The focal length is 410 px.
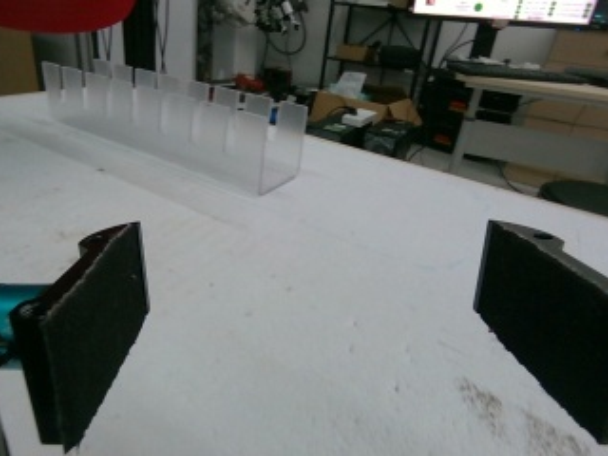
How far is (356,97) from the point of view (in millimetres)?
2686

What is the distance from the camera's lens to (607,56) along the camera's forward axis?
204.3 cm

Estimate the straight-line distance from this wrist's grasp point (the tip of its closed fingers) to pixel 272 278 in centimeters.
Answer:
13.4

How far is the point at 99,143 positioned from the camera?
1.329 ft

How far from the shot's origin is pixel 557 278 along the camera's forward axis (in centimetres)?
8.2

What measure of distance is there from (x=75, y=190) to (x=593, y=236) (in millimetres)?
417

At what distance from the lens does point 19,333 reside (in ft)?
0.191

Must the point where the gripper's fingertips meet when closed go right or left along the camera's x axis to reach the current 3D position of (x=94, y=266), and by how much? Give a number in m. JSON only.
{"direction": "left", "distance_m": 0.038}

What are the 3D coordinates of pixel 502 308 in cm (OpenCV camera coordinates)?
(4.5, 1.9, 9.9)

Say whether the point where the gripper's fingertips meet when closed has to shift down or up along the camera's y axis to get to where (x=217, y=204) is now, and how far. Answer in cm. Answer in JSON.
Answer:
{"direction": "up", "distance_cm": 2.5}

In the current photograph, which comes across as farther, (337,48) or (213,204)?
(337,48)

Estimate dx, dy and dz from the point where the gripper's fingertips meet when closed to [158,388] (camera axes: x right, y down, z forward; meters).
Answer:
(-0.059, 0.060, 0.053)

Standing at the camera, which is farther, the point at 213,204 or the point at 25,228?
the point at 213,204

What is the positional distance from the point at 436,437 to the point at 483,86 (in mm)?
1365

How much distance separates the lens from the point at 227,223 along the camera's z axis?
29.4 cm

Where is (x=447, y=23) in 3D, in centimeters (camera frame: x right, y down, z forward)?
(94.8, -136.1, 282.4)

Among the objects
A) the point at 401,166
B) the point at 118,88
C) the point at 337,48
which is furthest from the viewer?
the point at 337,48

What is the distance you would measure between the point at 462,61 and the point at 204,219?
1461 mm

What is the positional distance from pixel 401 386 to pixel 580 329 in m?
0.123

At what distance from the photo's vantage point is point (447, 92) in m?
2.702

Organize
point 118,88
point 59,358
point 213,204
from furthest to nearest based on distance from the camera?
point 118,88
point 213,204
point 59,358

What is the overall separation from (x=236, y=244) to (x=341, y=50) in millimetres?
3130

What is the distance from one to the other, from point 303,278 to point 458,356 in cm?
9.2

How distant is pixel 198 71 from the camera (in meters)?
2.879

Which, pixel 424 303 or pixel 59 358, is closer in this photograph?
pixel 59 358

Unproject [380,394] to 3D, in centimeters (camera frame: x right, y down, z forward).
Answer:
(3.3, 7.2, 18.2)

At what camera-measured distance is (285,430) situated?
6.27 inches
